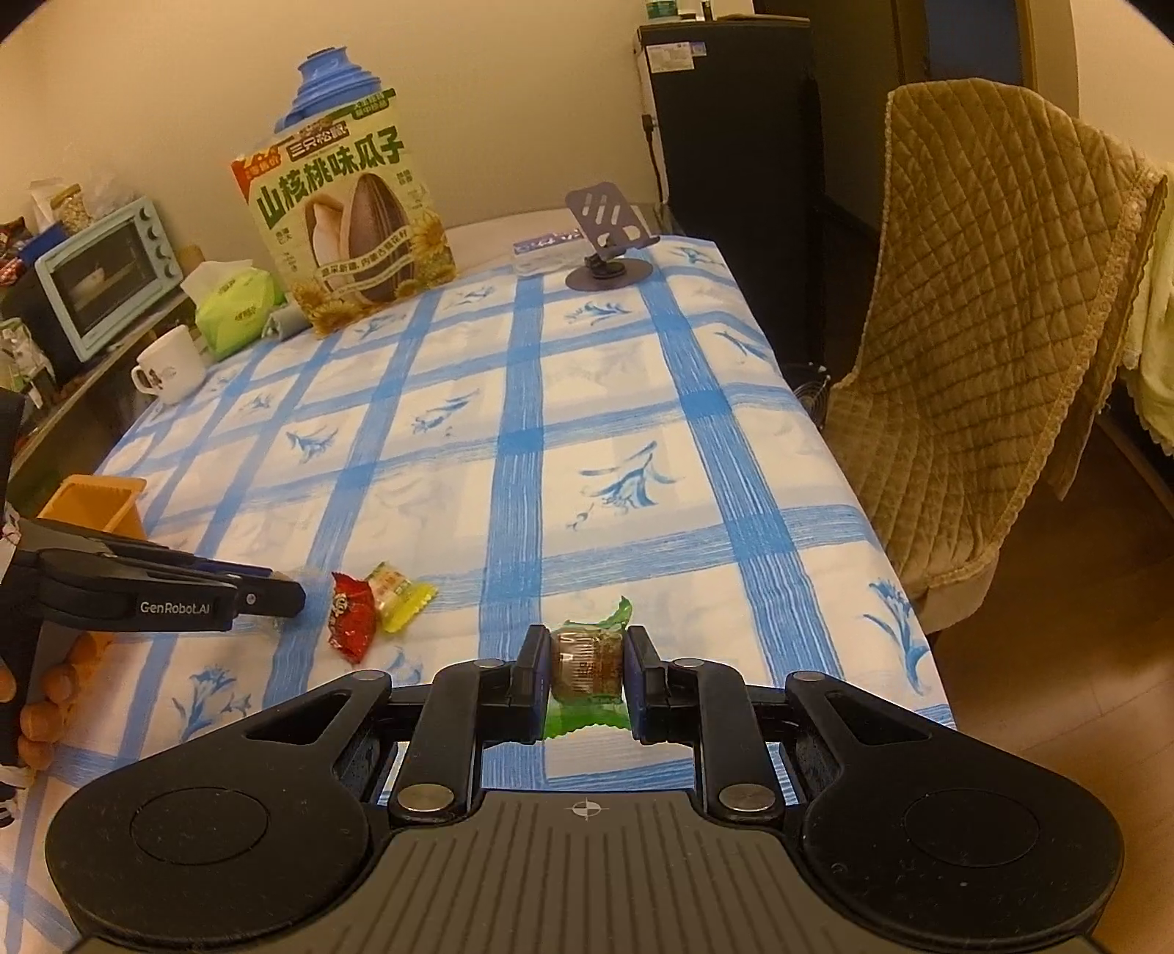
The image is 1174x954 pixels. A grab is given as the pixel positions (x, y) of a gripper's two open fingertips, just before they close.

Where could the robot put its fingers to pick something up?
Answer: [[329, 580], [415, 644]]

